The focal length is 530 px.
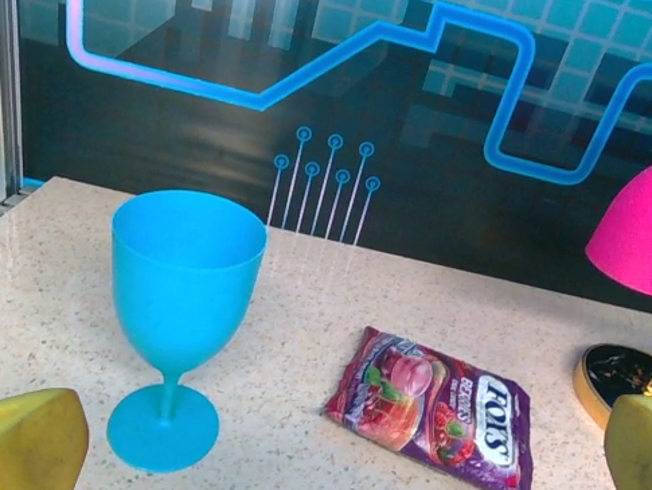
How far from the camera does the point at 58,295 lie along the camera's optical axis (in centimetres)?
46.3

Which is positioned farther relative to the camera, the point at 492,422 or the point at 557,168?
the point at 557,168

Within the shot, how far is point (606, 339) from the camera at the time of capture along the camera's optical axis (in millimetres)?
605

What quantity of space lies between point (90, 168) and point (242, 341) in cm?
32.1

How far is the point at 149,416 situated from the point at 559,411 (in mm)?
360

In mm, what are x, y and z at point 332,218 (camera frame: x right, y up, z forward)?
(9, 32, 646)

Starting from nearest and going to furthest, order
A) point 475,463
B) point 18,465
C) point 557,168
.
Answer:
point 18,465 → point 475,463 → point 557,168

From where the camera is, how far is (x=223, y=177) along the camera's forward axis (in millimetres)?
628

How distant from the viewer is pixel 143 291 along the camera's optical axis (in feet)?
0.87

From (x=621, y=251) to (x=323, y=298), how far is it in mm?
280

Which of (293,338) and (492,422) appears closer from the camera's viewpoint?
(492,422)

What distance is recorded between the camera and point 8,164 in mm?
613

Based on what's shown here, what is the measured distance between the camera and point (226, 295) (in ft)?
0.91

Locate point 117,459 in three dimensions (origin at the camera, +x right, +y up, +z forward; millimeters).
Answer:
(-136, -140, 345)

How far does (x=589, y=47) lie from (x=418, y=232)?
27.5 centimetres

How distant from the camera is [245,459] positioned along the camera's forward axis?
367mm

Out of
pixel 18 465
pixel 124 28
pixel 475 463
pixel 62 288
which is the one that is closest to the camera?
pixel 18 465

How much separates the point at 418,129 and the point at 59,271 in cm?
39.6

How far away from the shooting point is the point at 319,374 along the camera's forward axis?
0.45m

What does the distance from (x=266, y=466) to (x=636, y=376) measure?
0.39 m

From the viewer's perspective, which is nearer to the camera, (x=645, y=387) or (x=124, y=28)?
(x=645, y=387)

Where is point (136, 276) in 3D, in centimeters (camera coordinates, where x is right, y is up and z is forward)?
(-9.4, -1.6, 26.3)

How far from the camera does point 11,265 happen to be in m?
0.48
